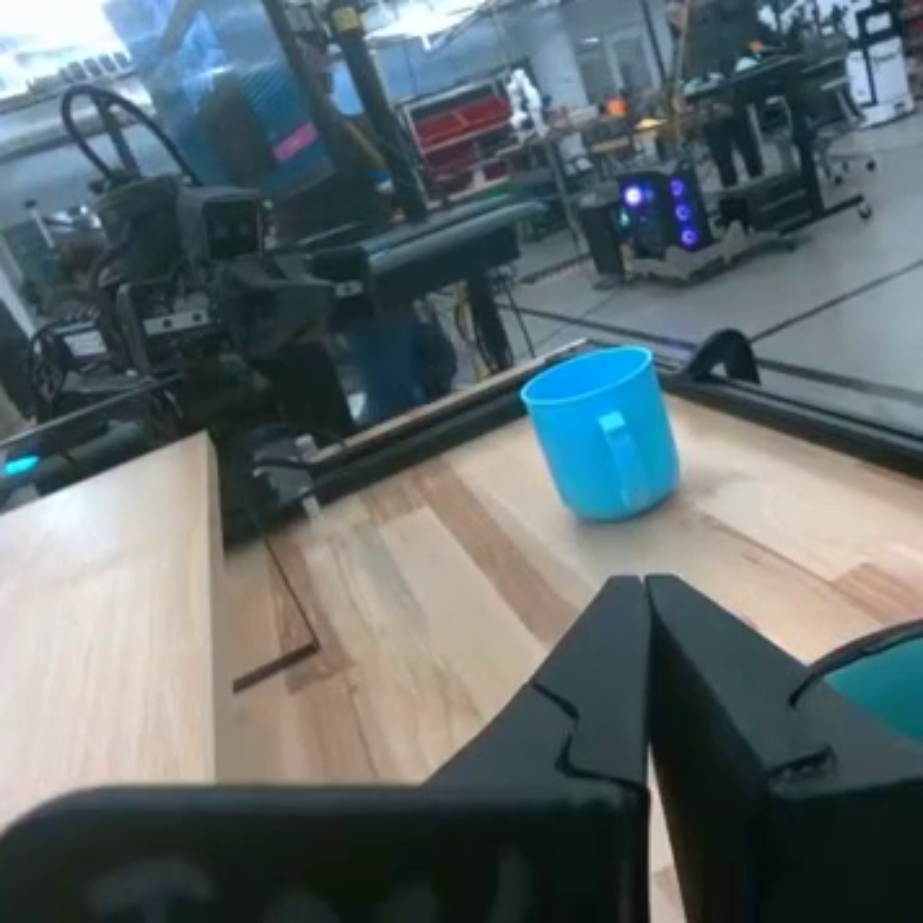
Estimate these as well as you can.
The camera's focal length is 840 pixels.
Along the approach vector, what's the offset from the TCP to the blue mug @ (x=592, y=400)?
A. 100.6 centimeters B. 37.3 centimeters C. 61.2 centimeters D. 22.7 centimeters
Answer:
B. 37.3 centimeters
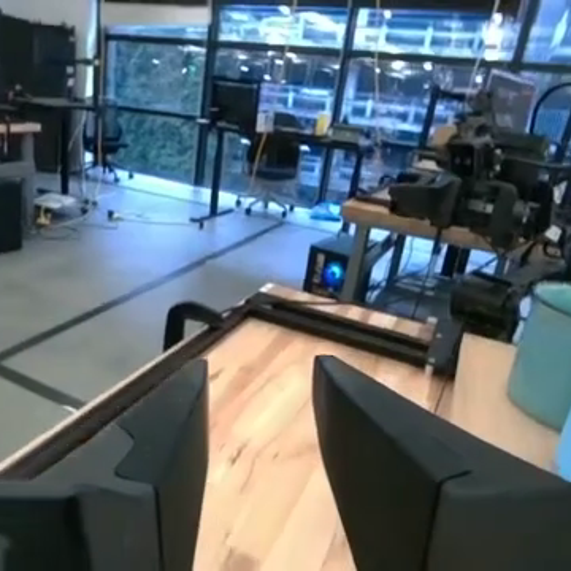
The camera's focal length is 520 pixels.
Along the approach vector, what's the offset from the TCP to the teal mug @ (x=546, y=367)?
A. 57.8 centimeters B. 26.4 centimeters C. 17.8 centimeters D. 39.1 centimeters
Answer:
B. 26.4 centimeters
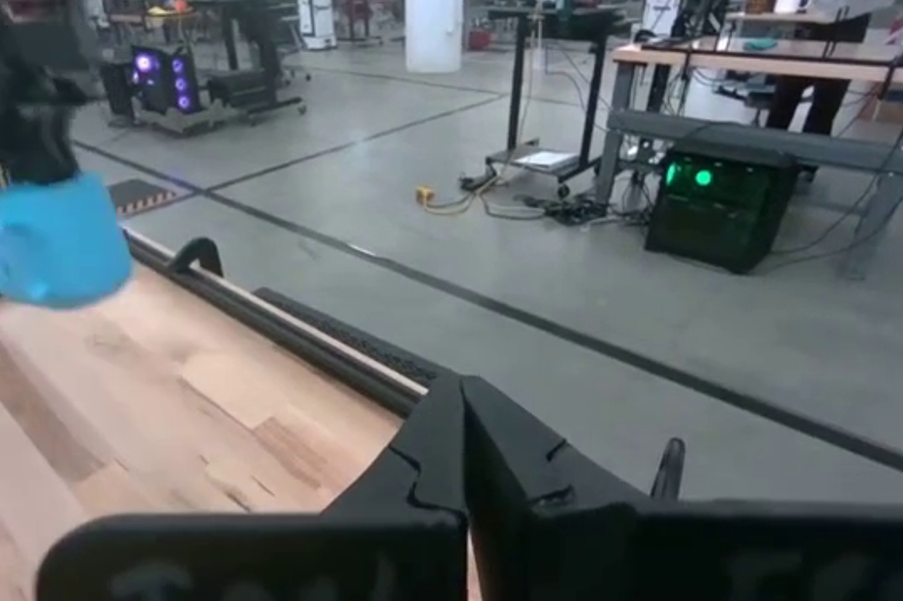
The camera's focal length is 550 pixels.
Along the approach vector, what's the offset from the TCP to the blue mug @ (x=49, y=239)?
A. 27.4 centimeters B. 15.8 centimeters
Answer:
A. 27.4 centimeters
